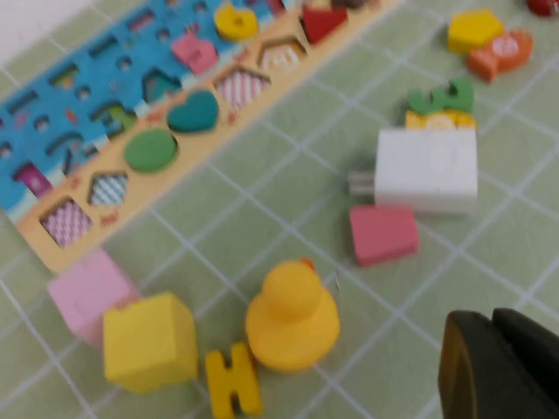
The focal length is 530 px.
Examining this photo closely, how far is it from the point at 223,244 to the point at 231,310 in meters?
0.045

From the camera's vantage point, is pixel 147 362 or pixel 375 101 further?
pixel 375 101

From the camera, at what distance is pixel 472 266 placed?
11.33 inches

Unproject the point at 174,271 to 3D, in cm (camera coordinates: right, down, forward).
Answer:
(-6.5, 3.5, 32.4)

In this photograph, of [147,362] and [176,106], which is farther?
[176,106]

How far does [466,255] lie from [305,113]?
6.02 inches

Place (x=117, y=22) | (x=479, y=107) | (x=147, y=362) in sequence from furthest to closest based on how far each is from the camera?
(x=117, y=22)
(x=479, y=107)
(x=147, y=362)

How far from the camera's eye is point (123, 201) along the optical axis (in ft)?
1.188

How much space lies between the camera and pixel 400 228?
296 millimetres

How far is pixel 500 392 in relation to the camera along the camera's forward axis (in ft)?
0.265

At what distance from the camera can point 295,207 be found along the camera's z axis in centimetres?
33.3

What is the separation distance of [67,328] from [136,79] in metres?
0.213

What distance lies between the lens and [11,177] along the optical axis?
1.296 feet

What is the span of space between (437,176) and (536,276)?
7.2cm

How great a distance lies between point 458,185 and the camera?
0.287m

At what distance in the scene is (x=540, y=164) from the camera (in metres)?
0.316

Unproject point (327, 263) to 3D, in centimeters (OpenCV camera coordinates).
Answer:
(2.7, 2.8, 30.6)

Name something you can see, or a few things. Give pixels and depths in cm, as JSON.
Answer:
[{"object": "yellow duck", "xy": [291, 312], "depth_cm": 25.2}]
